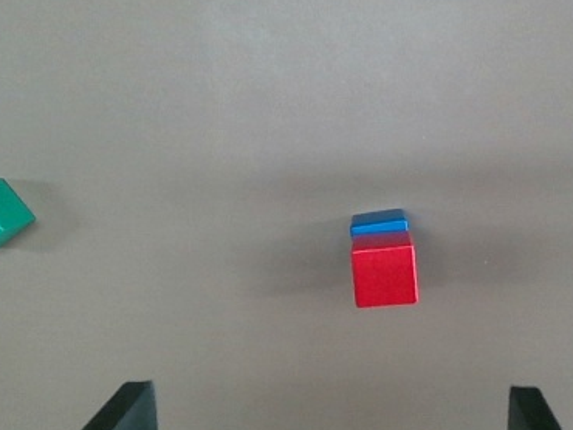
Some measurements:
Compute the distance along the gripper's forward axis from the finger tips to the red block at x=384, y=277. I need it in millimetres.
305
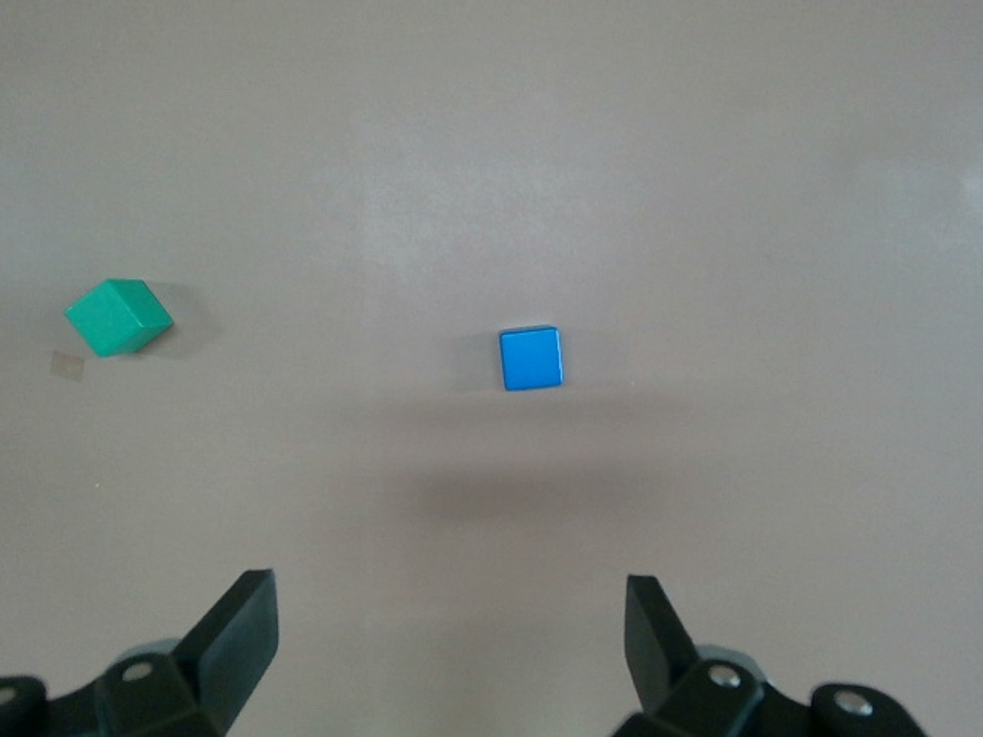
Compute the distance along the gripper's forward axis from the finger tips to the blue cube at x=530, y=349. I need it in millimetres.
348
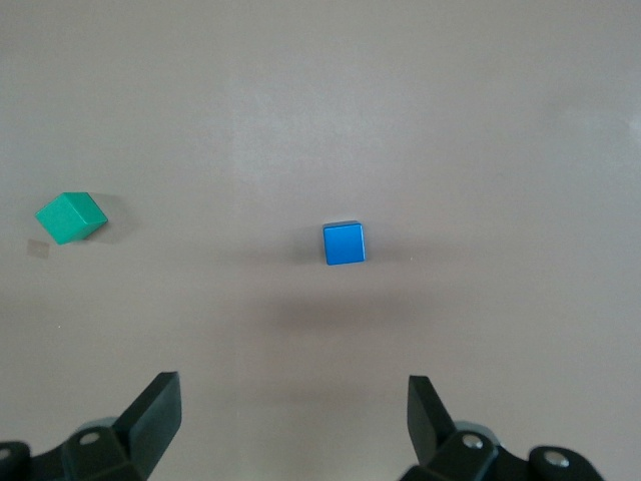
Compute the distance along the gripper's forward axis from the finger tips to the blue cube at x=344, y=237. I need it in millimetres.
340
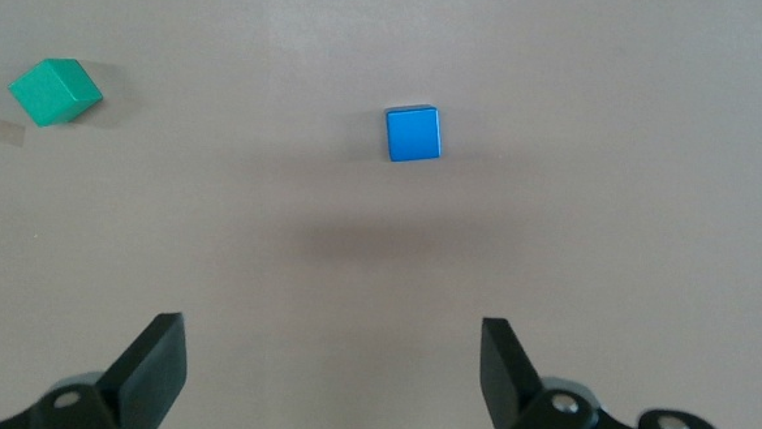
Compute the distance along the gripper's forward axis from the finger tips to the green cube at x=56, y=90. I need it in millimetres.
329
